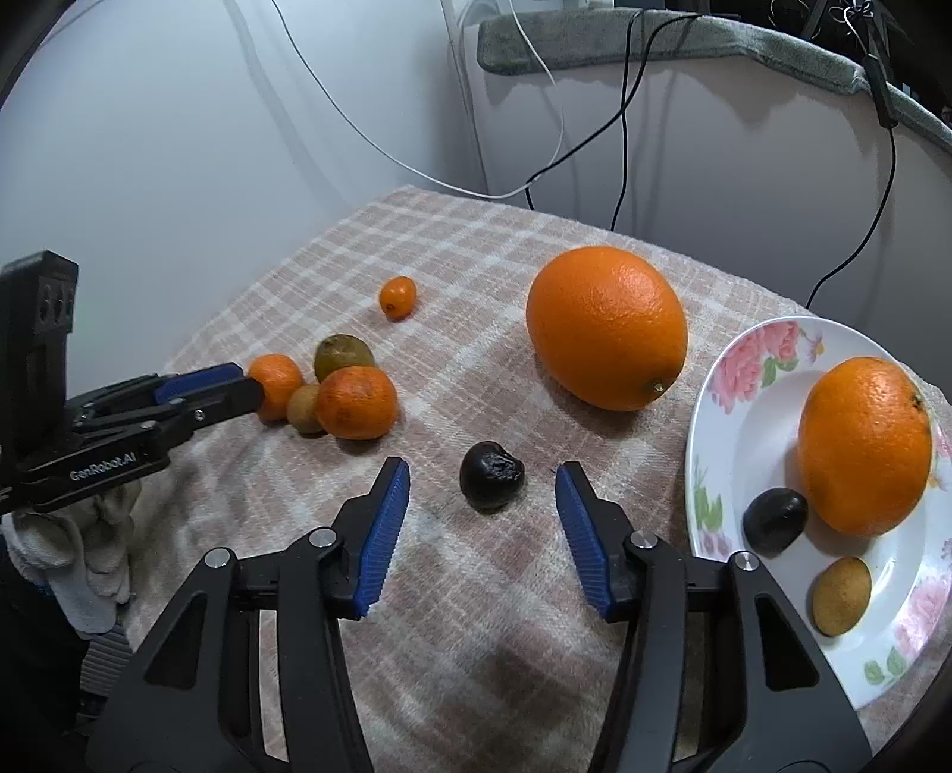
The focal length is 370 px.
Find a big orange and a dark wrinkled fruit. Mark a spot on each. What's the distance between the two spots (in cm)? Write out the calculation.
Big orange: at (606, 323), depth ≈ 12.4 cm
Dark wrinkled fruit: at (491, 476), depth ≈ 13.0 cm
Offset across the image ≈ 6.9 cm
Depth offset = 13.0 - 12.4 = 0.6 cm
Straight-line distance = √(offset across the image² + depth offset²) = √(6.9² + 0.6²) = 6.9 cm
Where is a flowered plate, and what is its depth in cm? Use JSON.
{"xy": [742, 439], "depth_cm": 11.8}
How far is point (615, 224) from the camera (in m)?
0.411
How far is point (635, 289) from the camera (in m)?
0.123
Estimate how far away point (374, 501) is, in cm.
9.0
